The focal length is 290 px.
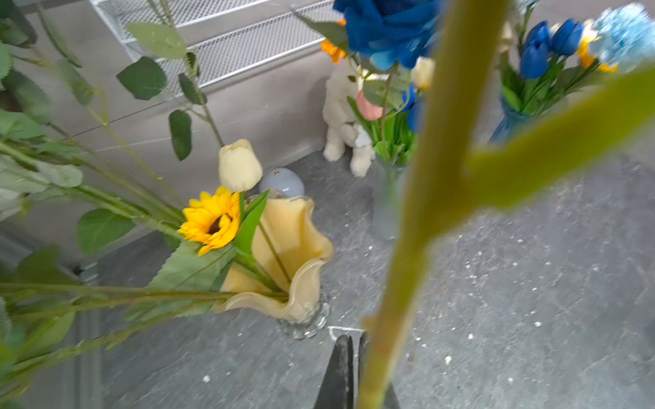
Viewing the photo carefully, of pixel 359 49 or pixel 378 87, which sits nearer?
pixel 359 49

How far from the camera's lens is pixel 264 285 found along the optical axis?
404 mm

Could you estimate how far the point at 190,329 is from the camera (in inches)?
21.22

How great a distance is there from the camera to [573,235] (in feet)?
1.69

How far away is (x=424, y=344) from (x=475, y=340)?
82 millimetres

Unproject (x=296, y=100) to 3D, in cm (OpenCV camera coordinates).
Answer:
(-6.7, -22.3, 66.1)

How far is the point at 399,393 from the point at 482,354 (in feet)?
0.47

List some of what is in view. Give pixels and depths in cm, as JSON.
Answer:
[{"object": "sunflower", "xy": [210, 220], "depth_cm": 32.3}, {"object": "cream tulip", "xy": [239, 165], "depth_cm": 25.7}]

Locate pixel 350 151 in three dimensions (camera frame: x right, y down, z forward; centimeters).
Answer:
(6.3, -12.8, 72.1)

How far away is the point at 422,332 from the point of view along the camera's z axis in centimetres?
47.0

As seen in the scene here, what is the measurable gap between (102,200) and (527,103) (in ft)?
1.75

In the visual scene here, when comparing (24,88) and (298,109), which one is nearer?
(24,88)

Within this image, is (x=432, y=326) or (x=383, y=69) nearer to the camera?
(x=383, y=69)

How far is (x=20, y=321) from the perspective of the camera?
0.611ft

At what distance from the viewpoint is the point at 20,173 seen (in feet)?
0.71

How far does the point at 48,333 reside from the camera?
0.20 meters

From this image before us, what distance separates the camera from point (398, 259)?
62 millimetres

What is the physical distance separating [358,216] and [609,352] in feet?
1.50
